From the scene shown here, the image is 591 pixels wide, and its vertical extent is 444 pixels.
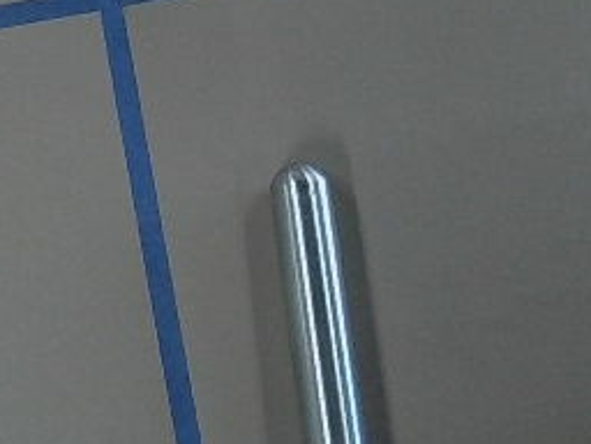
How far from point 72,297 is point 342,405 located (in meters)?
0.113

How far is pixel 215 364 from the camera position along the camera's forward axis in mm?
436

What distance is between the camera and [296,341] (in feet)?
1.408

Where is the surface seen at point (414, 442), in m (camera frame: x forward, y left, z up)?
(0.446, -0.045, -0.086)

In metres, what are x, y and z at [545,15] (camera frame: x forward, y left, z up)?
(0.453, -0.101, 0.085)

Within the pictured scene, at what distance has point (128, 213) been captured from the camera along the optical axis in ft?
1.418

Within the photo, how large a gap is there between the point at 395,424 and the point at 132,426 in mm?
104

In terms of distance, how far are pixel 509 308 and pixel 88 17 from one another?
20.5cm

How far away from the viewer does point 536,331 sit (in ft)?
1.482

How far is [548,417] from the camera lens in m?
0.452

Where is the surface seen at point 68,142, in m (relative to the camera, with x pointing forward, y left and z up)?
(0.429, 0.092, 0.032)

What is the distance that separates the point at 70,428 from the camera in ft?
1.409

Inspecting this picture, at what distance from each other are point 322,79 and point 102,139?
0.093 meters

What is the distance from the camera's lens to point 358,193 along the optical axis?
44.3cm

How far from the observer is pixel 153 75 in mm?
434

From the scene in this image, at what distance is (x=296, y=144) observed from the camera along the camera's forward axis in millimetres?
441

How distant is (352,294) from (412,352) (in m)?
0.032

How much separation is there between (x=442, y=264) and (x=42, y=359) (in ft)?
0.539
